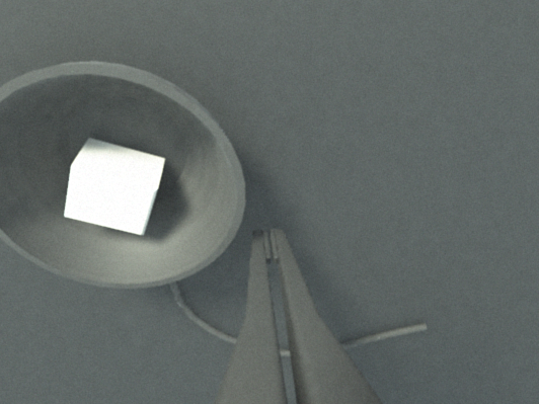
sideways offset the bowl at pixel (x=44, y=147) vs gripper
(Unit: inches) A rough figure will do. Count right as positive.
-4

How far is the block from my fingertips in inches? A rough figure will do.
3

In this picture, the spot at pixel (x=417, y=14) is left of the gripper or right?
right

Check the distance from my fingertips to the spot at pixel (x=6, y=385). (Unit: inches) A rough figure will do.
10

